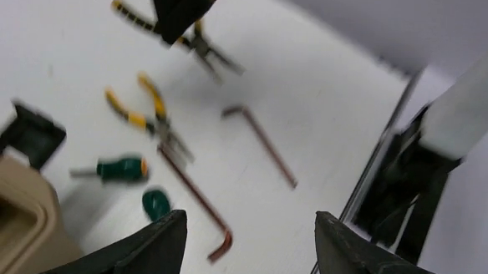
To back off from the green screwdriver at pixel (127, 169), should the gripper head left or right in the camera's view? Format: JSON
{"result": "right"}
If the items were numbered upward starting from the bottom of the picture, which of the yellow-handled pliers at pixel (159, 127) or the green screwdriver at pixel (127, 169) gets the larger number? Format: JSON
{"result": "the yellow-handled pliers"}
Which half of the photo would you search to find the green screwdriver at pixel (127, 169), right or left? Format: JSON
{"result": "left"}
